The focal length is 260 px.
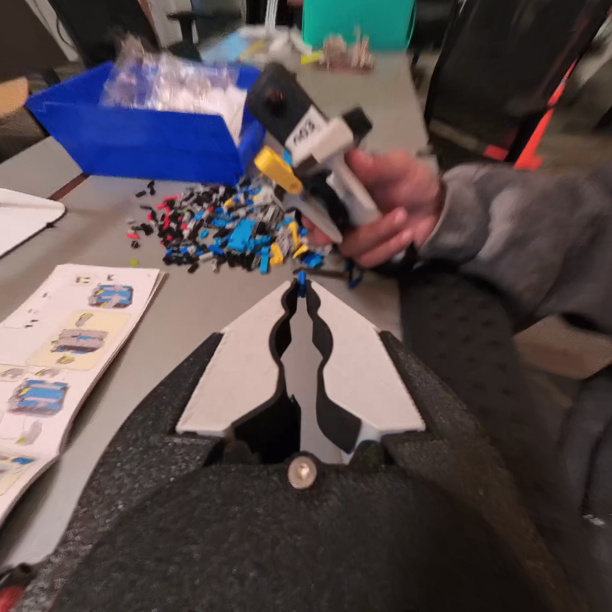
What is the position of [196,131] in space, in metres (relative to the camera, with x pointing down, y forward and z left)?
(-0.234, 0.343, 0.146)

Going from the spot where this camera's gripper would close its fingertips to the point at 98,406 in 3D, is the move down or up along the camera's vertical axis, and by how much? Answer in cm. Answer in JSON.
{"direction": "down", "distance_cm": 9.7}

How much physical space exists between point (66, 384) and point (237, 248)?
0.206 metres

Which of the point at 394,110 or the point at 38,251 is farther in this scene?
the point at 394,110

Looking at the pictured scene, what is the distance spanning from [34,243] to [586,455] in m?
0.671

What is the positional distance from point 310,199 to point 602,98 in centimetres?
435.9

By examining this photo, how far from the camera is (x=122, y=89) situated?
395 millimetres

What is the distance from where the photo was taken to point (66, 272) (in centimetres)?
29.5

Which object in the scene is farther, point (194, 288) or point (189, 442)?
point (194, 288)

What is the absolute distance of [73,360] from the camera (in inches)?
8.87

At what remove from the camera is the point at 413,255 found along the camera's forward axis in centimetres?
24.7

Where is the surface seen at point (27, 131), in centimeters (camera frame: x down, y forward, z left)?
(-139.8, 206.0, 223.4)

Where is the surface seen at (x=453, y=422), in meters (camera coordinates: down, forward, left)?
(0.029, 0.065, -0.037)

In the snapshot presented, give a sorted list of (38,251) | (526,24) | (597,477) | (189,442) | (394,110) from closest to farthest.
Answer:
(189,442) < (597,477) < (38,251) < (394,110) < (526,24)

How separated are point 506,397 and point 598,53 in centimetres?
408.2

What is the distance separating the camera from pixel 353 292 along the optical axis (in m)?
0.287

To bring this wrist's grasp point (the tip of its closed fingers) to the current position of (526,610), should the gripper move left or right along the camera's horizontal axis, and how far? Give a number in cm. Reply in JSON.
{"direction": "right", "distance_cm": 3.2}

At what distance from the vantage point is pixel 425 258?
10.38 inches

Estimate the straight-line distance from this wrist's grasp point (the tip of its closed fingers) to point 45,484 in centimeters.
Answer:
23.2

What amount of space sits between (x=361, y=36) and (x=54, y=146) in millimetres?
1081

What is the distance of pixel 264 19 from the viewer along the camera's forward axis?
2260 millimetres

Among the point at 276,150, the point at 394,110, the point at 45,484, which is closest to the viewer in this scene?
the point at 45,484

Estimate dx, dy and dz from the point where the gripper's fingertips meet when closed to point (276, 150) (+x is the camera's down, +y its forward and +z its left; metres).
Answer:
(-0.281, 0.334, 0.056)

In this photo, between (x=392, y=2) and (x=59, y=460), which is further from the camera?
(x=392, y=2)

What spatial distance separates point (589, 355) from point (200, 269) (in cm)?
137.7

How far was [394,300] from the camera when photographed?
281 mm

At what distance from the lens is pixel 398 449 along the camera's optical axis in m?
0.059
